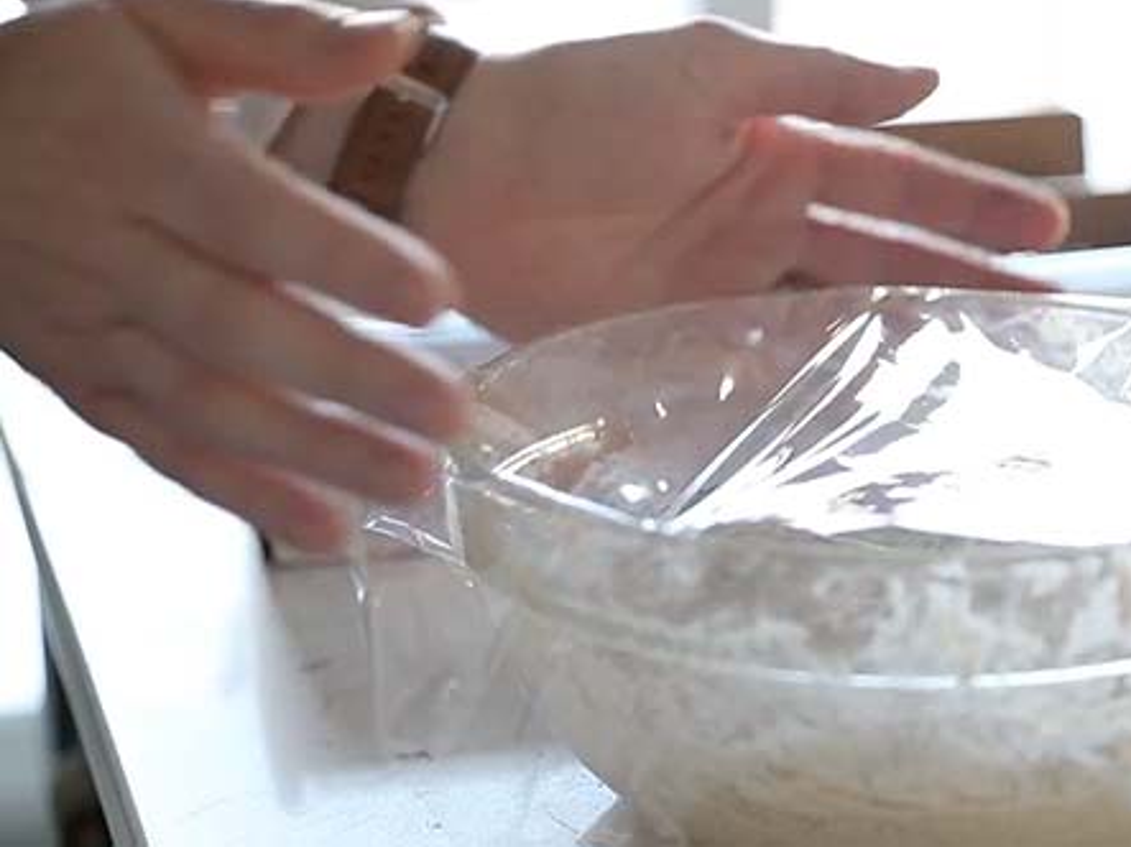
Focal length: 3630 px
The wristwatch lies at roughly 0.956 meters from the camera.
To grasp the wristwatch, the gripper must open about 0.021 meters.
